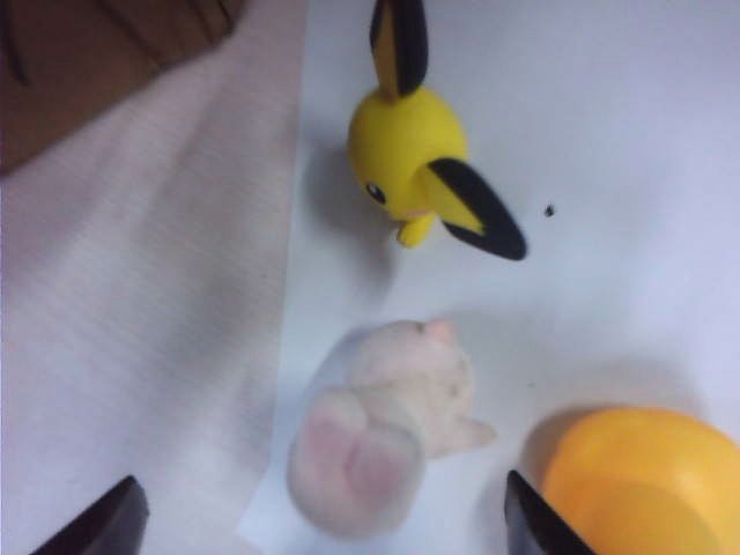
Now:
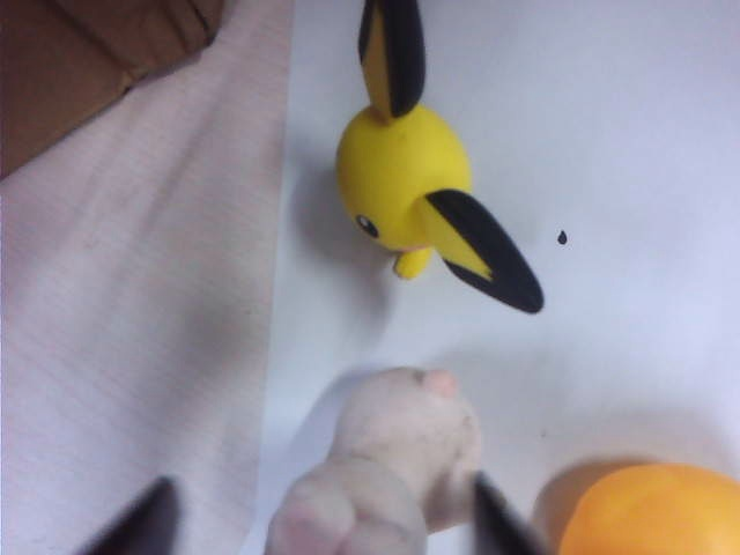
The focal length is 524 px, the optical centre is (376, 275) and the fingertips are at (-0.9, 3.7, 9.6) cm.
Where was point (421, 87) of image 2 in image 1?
[424, 69]
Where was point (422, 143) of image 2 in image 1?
[425, 119]
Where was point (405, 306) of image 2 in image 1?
[408, 271]
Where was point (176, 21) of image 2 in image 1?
[202, 14]
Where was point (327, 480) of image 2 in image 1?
[344, 392]
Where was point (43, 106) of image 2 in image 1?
[78, 89]
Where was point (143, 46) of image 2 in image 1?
[171, 36]
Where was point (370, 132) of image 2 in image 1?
[379, 109]
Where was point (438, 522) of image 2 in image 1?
[437, 449]
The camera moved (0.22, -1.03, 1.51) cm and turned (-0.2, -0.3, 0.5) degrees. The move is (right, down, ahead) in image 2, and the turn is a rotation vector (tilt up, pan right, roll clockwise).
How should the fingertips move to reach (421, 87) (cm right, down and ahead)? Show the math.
Same point in image 1: (424, 69)
Lens distortion: small
With the camera's turn undone = (424, 69) rotated by (0.2, 0.3, -0.5) degrees = (425, 66)
Disparity in y = 66 - 87 = -21 px
Pixels from centre = 66 - 275 = -209 px
Depth = (focal length · move down - pixels from centre · move ahead) / disparity = (524 · (-1.03) - (-209) · 1.51) / (-21) = (-539.72 - (-315.59)) / (-21) = -224.13 / (-21) = 10.7 cm
Right of the camera = (x - centre x) · depth / focal length = (421 - 376) · 10.7 / 524 = 0.9 cm
Down from the camera = (y - centre y) · depth / focal length = (87 - 275) · 10.7 / 524 = -3.8 cm
Offset = (right, down, depth) - fingertips = (0.9, -3.8, 10.7) - (-0.9, 3.7, 9.6) = (1.8, -7.5, 1.1) cm
Between the fingers? no
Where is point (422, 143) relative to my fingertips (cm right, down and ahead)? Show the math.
Same point in image 1: (425, 119)
Lens distortion: small
With the camera's turn undone = (425, 119) rotated by (0.2, 0.3, -0.5) degrees = (426, 116)
Disparity in y = 116 - 143 = -27 px
Pixels from centre = 116 - 275 = -159 px
Depth = (focal length · move down - pixels from centre · move ahead) / disparity = (524 · (-1.03) - (-159) · 1.51) / (-27) = (-539.72 - (-240.09)) / (-27) = -299.63 / (-27) = 11.1 cm
Right of the camera = (x - centre x) · depth / focal length = (422 - 376) · 11.1 / 524 = 1.0 cm
Down from the camera = (y - centre y) · depth / focal length = (143 - 275) · 11.1 / 524 = -2.8 cm
Offset = (right, down, depth) - fingertips = (1.0, -2.8, 11.1) - (-0.9, 3.7, 9.6) = (1.9, -6.5, 1.5) cm
Between the fingers? no
